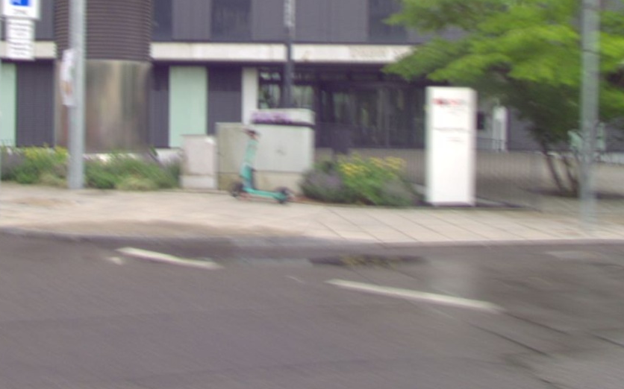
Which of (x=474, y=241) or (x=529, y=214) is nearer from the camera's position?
(x=474, y=241)

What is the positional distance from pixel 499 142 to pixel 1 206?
8982 millimetres

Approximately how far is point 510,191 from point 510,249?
719 centimetres

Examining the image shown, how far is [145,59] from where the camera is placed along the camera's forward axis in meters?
18.7

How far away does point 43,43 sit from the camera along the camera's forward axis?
940 inches

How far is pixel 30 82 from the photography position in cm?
2425

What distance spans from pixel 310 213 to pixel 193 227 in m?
2.40

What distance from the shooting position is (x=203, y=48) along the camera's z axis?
24509 mm

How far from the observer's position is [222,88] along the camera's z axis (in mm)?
26108

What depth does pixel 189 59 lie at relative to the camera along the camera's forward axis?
2447 centimetres

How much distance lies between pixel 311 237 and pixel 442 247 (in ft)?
5.35

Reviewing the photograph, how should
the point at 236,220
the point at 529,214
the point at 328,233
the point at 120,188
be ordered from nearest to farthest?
the point at 328,233, the point at 236,220, the point at 529,214, the point at 120,188

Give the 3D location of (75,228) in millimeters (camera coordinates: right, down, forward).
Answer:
(-3305, 491, 10163)

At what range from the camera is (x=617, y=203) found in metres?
15.6

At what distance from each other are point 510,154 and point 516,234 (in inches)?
132

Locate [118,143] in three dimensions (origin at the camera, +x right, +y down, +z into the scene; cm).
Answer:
(-480, -119, 1806)

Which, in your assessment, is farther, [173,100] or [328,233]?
[173,100]

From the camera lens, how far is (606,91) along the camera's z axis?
1470cm

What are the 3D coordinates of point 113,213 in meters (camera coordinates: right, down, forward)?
(-3.15, 0.32, 11.62)

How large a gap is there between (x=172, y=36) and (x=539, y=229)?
16.3 m

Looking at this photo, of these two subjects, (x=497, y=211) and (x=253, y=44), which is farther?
(x=253, y=44)

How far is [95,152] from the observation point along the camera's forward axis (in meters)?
17.7

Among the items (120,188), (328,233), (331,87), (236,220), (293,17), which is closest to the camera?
(328,233)
